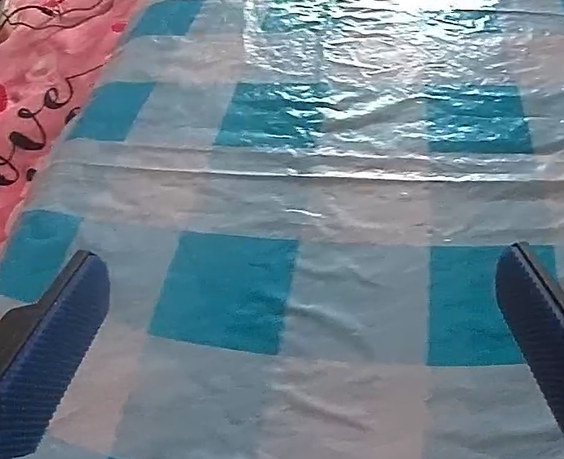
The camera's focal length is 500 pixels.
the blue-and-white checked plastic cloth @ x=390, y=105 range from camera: 26.9 cm.
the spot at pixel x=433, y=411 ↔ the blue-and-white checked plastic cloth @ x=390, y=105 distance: 17.0 cm.
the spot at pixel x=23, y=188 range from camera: 41.3 cm.
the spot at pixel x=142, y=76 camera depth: 31.9 cm.
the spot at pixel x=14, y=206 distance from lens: 39.5 cm.
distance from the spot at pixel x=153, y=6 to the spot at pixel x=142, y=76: 10.6 cm.
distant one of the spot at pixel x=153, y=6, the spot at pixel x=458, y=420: The spot at pixel x=153, y=6.
